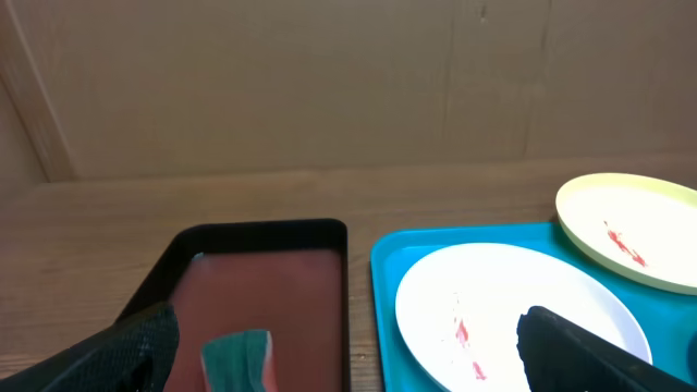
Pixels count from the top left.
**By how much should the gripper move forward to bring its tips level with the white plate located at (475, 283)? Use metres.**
roughly 0.197 m

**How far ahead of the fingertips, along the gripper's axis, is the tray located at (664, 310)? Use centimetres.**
roughly 15.7 cm

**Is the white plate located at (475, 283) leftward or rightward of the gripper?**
right

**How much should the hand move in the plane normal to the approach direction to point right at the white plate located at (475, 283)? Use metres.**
0.120 m right and 0.151 m down

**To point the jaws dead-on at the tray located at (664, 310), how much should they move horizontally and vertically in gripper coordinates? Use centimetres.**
27.0 cm right and 14.8 cm down

